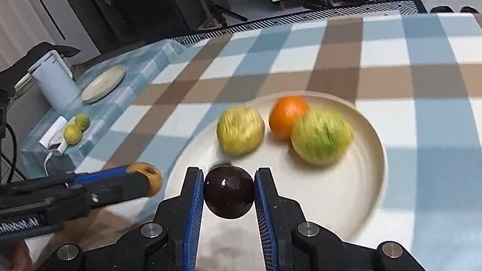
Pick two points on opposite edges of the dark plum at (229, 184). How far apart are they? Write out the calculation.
Physical size ≈ 2.5 cm
Edge pixels: (229, 164), (229, 219)
Apparent size = 219 - 164 = 55 px
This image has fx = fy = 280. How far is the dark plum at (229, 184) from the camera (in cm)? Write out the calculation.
Distance from the camera = focal length × physical size / apparent size = 280 × 2.5 / 55 = 12.7 cm
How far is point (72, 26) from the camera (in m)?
2.760
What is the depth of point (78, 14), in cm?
259.5
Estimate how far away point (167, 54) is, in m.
0.999
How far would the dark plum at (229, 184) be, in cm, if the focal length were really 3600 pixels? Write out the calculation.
Distance from the camera = focal length × physical size / apparent size = 3600 × 2.5 / 55 = 163.6 cm
